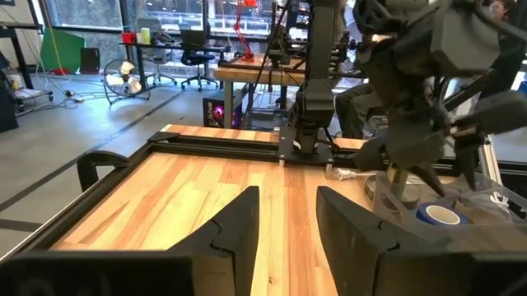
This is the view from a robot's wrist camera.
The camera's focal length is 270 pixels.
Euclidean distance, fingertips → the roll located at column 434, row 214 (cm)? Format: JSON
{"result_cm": 36.5}

